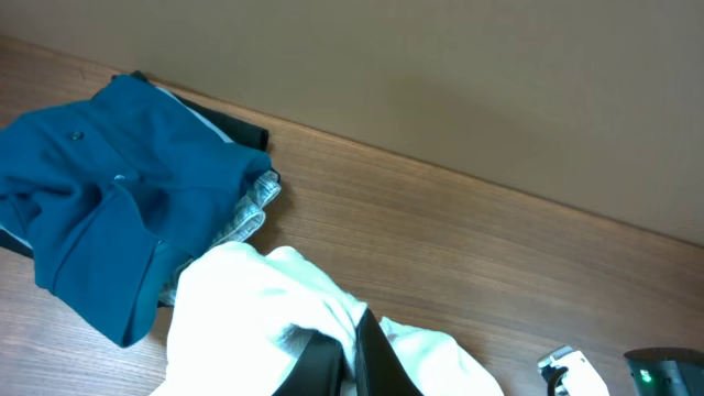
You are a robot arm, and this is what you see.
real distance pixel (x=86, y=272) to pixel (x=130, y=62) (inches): 13.5
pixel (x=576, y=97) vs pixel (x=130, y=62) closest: pixel (x=576, y=97)
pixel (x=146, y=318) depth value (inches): 13.0
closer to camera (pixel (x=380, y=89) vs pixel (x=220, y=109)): pixel (x=380, y=89)
